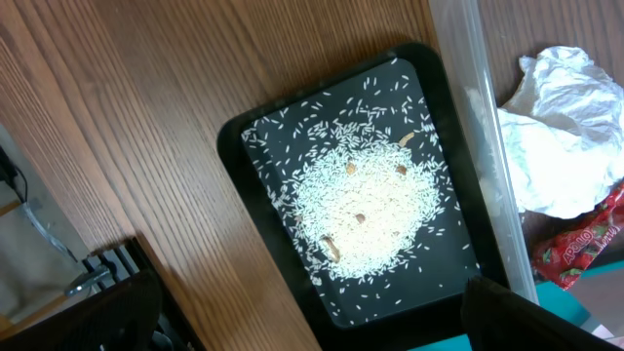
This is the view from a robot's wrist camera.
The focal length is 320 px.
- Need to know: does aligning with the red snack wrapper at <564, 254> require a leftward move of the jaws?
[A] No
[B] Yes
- [A]
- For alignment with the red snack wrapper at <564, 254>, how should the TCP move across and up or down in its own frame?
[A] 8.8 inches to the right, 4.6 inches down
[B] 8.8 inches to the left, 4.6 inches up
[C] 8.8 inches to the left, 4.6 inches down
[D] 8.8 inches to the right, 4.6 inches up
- [A]
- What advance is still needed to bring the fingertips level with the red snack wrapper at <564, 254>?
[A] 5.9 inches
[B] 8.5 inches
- [A]
